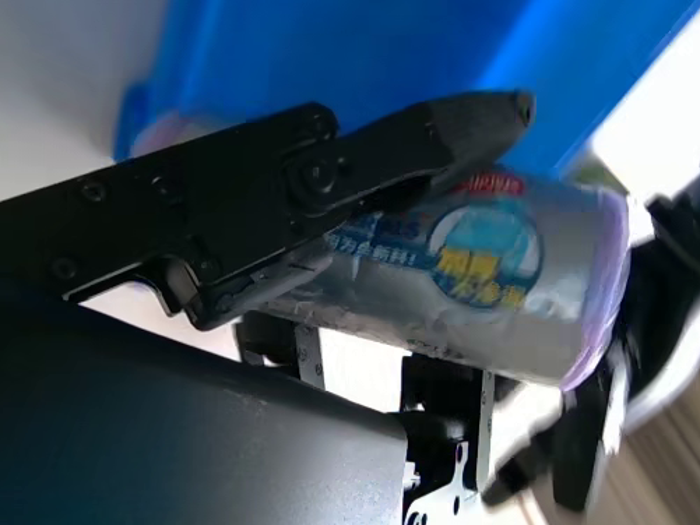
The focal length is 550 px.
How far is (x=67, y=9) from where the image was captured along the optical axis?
0.205 metres

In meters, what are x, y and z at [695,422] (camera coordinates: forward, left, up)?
(2.235, -1.461, -0.677)

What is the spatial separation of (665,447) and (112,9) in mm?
2603

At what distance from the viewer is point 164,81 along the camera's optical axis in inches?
9.28

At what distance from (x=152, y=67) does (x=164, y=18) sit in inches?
0.84

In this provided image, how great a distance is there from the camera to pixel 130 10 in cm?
21.2

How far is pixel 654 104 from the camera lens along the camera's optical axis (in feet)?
1.551

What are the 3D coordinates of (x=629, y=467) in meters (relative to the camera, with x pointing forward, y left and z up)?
(2.203, -1.162, -0.852)

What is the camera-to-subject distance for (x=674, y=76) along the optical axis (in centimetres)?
45.6

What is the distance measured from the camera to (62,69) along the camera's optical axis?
219 mm

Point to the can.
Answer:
(498, 293)

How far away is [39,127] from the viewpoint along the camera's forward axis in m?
0.234

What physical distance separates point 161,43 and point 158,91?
2.1 cm

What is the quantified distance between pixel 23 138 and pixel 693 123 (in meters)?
0.539

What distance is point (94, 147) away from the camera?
24.7cm
